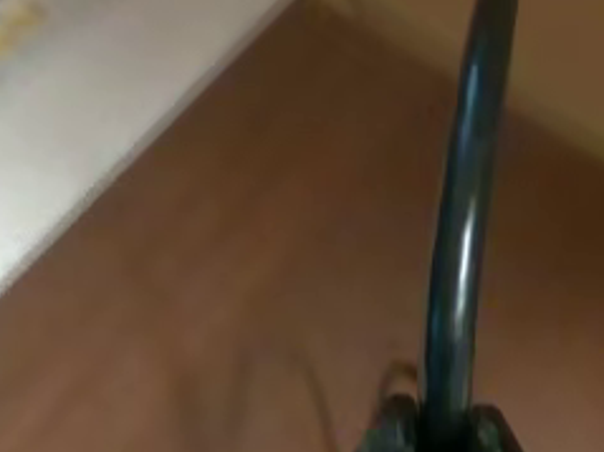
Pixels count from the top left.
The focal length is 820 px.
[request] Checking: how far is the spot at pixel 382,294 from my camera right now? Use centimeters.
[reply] 54.3 cm
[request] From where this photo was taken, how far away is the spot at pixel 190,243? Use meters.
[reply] 0.593 m
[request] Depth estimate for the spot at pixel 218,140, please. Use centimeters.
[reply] 62.4 cm
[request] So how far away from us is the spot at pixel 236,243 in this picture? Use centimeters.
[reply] 58.5 cm
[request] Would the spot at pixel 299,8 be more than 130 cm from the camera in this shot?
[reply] nope
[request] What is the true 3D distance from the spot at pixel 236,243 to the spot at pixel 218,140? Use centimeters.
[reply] 8.6 cm
